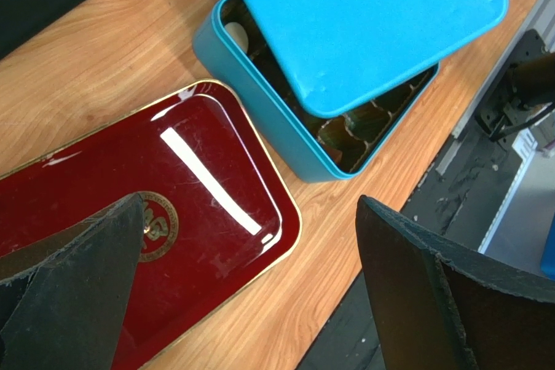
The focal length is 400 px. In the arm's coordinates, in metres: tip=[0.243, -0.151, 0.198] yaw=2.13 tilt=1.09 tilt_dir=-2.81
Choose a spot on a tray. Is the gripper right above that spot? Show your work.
Tray: pixel (213, 173)
Spot straight below the gripper: (156, 216)
Error right in the picture ~ 0.046 m
Error up in the picture ~ 0.038 m
Picture right, in the arm's axes = (cos(yaw), sin(yaw)) = (cos(2.13), sin(2.13)) = (-0.531, 0.848)
Picture up, in the arm's axes = (-sin(yaw), cos(yaw)) = (-0.848, -0.531)
Move = error right * picture right + error up * picture up = 0.046 * (-0.531, 0.848) + 0.038 * (-0.848, -0.531) = (-0.057, 0.019) m
New position = tip + move = (0.243, -0.151) + (-0.057, 0.019) = (0.186, -0.132) m
Length of the move = sqrt((-0.057)**2 + 0.019**2) = 0.060 m
Lined up (within 0.02 m)? 0.060 >= 0.02, so no
